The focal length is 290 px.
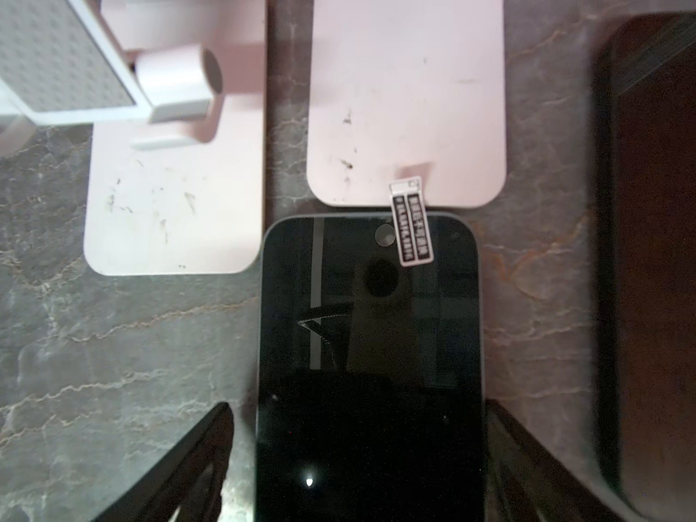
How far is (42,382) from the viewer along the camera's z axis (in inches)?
4.40

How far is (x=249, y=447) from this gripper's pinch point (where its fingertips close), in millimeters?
37

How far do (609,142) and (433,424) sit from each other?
10.3 centimetres

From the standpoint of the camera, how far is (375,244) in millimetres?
96

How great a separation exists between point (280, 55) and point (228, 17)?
25 millimetres

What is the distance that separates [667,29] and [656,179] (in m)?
0.05

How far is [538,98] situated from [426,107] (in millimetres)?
42

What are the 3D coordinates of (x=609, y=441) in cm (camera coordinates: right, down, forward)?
(8.1, 5.2, 9.1)

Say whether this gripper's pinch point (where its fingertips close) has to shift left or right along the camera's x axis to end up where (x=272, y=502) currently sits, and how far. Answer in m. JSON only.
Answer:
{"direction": "left", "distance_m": 0.024}

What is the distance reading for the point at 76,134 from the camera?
0.12 metres

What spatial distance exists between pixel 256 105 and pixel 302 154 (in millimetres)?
22

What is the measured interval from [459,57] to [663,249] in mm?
86

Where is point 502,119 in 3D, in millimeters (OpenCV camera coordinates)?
(51, -44, 96)

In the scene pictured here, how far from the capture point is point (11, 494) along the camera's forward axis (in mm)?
110

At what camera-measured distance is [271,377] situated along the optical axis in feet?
0.32

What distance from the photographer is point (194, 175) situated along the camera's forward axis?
0.344 ft

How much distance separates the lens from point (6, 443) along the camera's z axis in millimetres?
111

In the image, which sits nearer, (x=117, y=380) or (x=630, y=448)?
(x=630, y=448)

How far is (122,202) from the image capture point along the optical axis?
0.11m

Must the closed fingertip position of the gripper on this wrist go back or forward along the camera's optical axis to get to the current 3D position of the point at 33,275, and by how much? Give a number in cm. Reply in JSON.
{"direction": "forward", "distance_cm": 1.9}

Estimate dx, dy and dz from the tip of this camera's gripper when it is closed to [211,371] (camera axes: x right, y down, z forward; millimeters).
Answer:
(-49, -11, 11)

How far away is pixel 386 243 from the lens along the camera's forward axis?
96 millimetres

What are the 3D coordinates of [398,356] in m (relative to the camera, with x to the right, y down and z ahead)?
(0.016, 0.028, 0.093)

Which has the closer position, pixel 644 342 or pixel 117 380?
pixel 644 342
